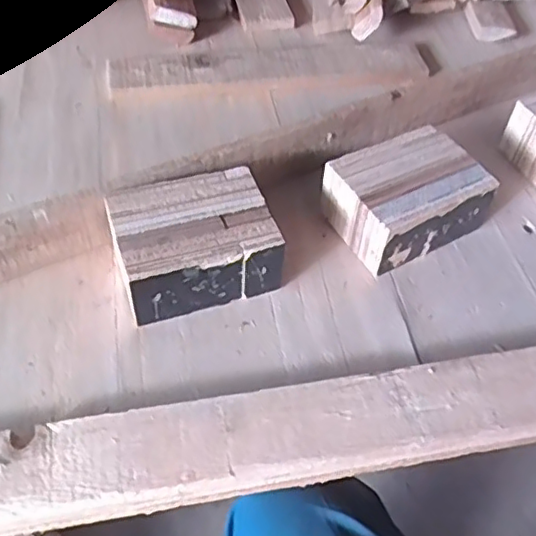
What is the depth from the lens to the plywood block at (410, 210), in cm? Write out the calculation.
Edge pixels: (333, 228), (479, 163)
Physical size across the line of sight ≈ 14.1 cm
Apparent size = √((479 - 333)² + (228 - 163)²) = 160 px
Focal length ≈ 620 px
Depth = focal length × physical size / apparent size = 620 × 14.1 / 160 = 54.6 cm
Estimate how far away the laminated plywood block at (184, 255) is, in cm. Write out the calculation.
Edge pixels: (122, 261), (274, 220)
Physical size across the line of sight ≈ 12.6 cm
Apparent size = √((274 - 122)² + (261 - 220)²) = 157 px
Depth = focal length × physical size / apparent size = 620 × 12.6 / 157 = 49.8 cm
